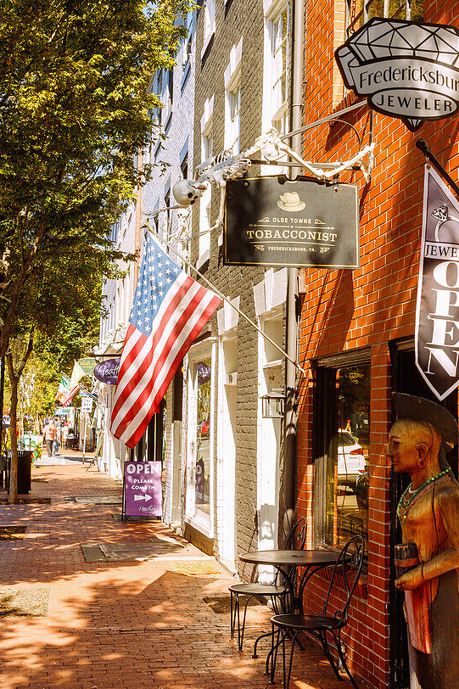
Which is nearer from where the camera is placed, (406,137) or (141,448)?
(406,137)

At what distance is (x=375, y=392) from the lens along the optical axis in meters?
6.15

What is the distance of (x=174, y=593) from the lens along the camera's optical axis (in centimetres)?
967

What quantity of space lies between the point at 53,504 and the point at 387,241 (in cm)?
1594

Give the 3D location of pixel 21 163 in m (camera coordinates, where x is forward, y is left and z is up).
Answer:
(8.86, 2.17, 1.89)

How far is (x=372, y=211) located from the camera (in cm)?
639

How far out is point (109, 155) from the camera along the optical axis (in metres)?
11.5

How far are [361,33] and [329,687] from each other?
14.5 feet

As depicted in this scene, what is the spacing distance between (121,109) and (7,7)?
196cm

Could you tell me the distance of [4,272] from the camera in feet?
42.4

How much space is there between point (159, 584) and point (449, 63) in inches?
296

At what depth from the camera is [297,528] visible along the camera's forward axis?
25.4ft

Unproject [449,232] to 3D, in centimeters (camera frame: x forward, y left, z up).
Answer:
(425, -108, 55)

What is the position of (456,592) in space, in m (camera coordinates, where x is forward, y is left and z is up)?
(4.06, -1.07, -1.16)

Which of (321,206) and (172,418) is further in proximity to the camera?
(172,418)

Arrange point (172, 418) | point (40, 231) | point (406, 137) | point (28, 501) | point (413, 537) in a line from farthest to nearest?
1. point (28, 501)
2. point (172, 418)
3. point (40, 231)
4. point (406, 137)
5. point (413, 537)

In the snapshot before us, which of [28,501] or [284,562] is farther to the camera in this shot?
[28,501]

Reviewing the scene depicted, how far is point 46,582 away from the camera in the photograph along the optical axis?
10.2 m

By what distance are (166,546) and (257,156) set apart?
6370 mm

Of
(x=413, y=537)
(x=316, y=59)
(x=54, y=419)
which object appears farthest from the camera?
(x=54, y=419)

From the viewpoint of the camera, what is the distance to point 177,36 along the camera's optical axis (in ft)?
35.0

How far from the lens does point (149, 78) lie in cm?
1106

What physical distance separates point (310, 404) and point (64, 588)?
4047mm
